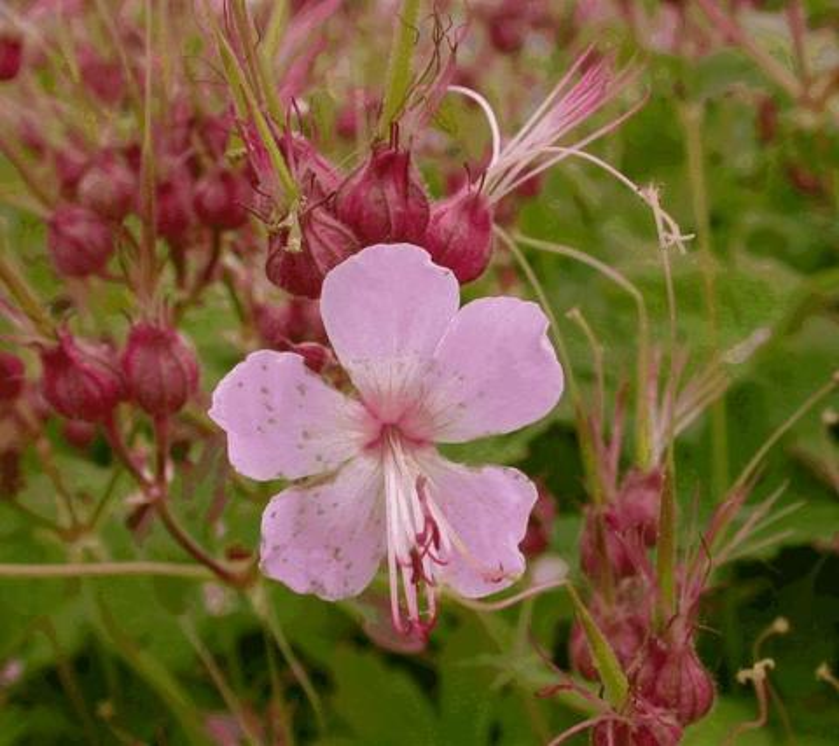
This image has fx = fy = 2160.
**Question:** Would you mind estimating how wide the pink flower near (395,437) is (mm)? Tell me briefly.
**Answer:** 28 millimetres, roughly.

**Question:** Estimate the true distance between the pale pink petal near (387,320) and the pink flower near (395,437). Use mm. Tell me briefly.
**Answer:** Estimated: 17 millimetres.

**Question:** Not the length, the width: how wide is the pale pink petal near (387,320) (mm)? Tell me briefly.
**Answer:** The pale pink petal near (387,320): about 10 millimetres.

